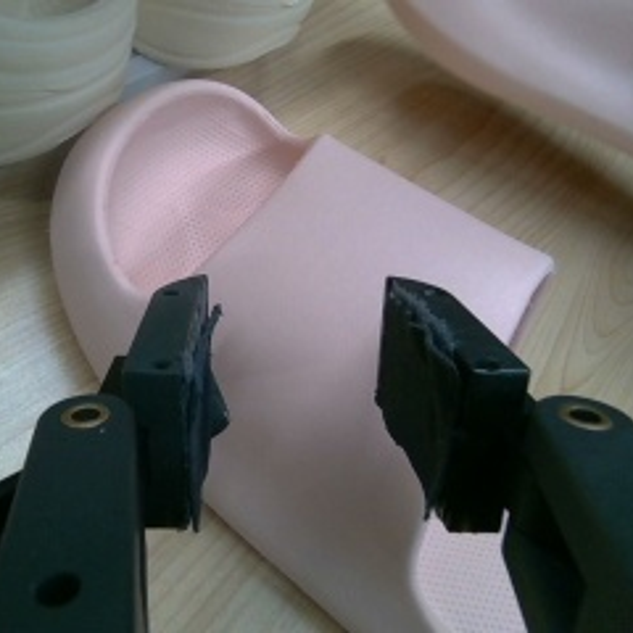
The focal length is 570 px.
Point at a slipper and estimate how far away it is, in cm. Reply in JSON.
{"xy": [196, 191], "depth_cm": 18.6}
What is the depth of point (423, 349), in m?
0.09
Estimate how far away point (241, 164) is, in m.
0.19
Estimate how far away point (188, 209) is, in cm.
18.4
